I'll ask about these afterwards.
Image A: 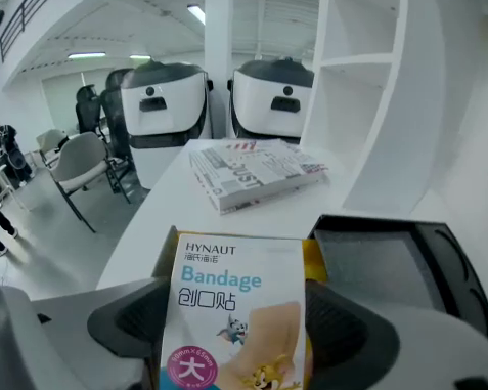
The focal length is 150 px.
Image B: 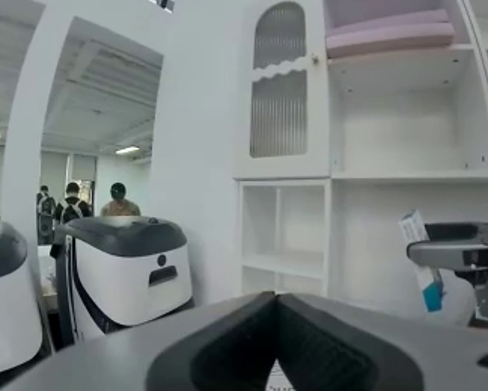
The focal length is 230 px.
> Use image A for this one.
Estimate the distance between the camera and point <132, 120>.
The camera is 775 mm from point <132, 120>.
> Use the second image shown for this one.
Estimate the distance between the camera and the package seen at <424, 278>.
Roughly 234 mm from the viewpoint.
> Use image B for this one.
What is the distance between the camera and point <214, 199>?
1220 mm, roughly.
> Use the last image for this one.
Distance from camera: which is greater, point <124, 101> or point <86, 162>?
point <86, 162>
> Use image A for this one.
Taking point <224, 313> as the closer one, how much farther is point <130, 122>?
About 709 mm.
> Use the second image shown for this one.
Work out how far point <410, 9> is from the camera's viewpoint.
About 517 mm from the camera.
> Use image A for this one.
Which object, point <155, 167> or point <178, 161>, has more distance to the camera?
Point <155, 167> is further.
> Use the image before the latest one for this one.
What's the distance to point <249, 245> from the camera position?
88 mm.
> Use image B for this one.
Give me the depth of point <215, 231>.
1208 mm from the camera.
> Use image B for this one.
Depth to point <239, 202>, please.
It's about 694 mm away.
